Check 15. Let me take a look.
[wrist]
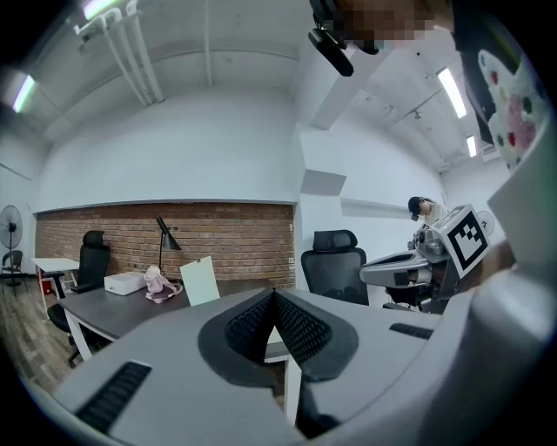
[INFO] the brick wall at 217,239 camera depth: 107.8 centimeters.
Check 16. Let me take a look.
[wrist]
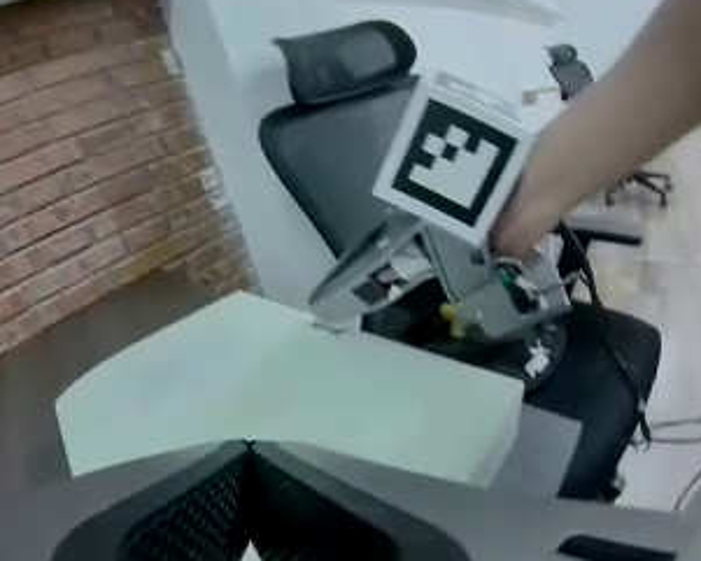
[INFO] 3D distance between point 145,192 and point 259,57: 40.7 centimeters.
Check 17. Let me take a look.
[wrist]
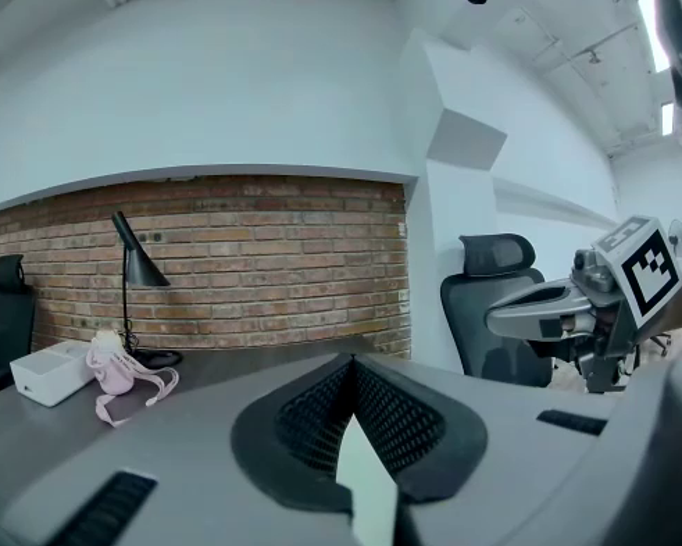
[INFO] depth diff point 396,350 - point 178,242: 24.2 centimeters.
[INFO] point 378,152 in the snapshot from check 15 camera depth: 157.9 centimeters.
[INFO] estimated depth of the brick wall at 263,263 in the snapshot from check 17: 80.6 centimeters.
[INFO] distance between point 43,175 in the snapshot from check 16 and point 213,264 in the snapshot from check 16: 47.1 centimeters.
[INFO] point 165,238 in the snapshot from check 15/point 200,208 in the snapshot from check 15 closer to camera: Point 165,238 in the snapshot from check 15.
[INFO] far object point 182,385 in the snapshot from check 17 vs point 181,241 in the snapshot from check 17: Point 181,241 in the snapshot from check 17.
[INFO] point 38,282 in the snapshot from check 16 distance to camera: 54.6 centimeters.
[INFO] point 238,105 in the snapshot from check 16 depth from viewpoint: 67.9 centimeters.
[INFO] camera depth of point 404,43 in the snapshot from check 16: 73.9 centimeters.
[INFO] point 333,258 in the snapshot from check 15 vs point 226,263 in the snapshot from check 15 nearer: Point 333,258 in the snapshot from check 15.
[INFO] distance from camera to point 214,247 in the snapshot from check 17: 75.7 centimeters.
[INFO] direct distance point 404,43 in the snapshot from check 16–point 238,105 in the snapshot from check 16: 41.4 centimeters.
